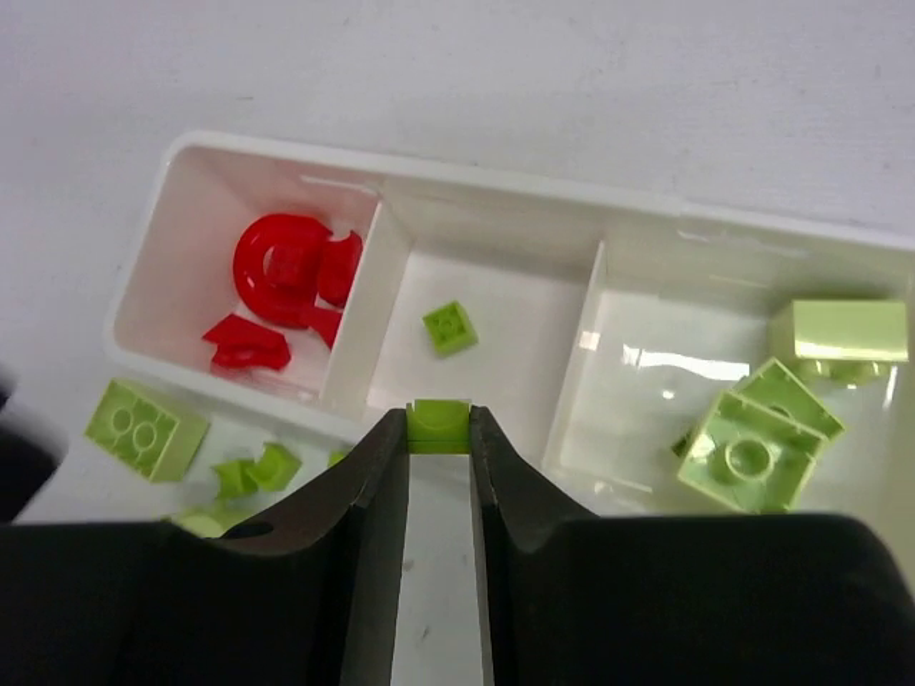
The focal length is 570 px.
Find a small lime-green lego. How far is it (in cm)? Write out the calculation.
Pixel: (439, 420)
Endpoints: (438, 400), (438, 453)
Size in pixels = 453 − 400 = 53 px
Physical size ≈ 1.4 cm
Distance from the camera = focal length × physical size / size in pixels = 570 × 1.4 / 53 = 15.1 cm
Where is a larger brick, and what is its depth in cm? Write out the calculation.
Pixel: (145, 428)
Endpoints: (96, 409), (193, 457)
Size in pixels = √((193 − 96)² + (457 − 409)²) = 108 px
Physical size ≈ 5.2 cm
Distance from the camera = focal length × physical size / size in pixels = 570 × 5.2 / 108 = 27.4 cm
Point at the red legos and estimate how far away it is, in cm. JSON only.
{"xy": [282, 272], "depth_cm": 24.8}
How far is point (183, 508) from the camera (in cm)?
26.7
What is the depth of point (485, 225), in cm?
21.4
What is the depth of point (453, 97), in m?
0.267
